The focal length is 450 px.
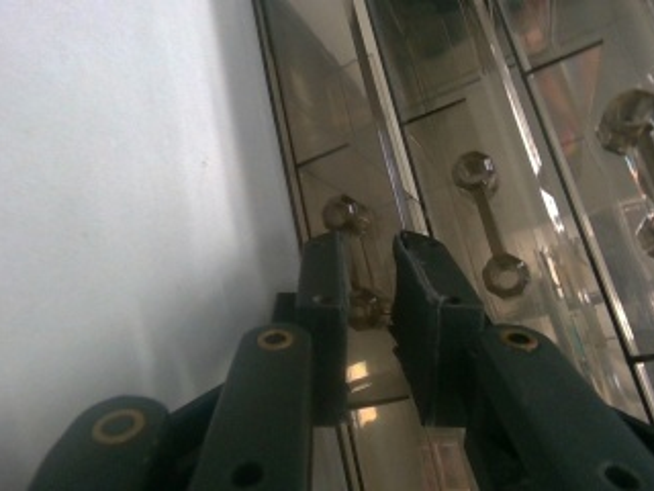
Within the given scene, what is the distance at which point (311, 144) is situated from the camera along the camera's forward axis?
133mm

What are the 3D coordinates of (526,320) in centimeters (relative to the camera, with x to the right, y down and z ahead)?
(4.6, 1.7, 10.2)

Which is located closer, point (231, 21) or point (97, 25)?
point (97, 25)

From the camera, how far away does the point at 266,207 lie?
0.121 metres

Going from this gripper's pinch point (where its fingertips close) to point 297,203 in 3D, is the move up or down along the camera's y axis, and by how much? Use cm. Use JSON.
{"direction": "up", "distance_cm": 1.9}

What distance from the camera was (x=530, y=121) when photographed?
0.347 ft

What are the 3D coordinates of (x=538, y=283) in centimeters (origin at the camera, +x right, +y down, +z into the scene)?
(4.9, 0.9, 10.1)

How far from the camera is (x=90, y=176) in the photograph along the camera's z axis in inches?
2.89

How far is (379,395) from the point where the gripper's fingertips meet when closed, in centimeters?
3.2

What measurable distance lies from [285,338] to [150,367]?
0.96 inches

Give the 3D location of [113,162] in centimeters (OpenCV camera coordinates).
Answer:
(-3.8, -1.5, 7.8)

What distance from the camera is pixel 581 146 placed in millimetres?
100

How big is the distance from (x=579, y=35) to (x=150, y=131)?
10.0 cm

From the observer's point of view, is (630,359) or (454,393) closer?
(454,393)

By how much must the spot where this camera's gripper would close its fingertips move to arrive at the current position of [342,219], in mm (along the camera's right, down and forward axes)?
(-6, -13, 4)

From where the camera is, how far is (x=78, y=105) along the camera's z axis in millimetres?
75

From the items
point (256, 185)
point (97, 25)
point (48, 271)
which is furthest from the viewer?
point (256, 185)

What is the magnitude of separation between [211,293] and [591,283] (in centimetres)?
8.2

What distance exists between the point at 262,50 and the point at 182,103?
5.7 cm

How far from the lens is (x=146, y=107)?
9.0 centimetres

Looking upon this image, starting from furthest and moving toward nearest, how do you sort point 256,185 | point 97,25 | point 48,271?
1. point 256,185
2. point 97,25
3. point 48,271

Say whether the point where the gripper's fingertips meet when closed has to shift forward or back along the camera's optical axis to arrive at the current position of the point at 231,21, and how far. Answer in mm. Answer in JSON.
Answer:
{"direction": "forward", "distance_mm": 22}

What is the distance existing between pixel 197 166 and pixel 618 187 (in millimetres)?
92

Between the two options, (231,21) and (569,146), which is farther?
(231,21)

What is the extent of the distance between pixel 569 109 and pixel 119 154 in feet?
0.320

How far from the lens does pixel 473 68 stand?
115 mm

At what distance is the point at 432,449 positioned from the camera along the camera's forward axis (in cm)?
10.6
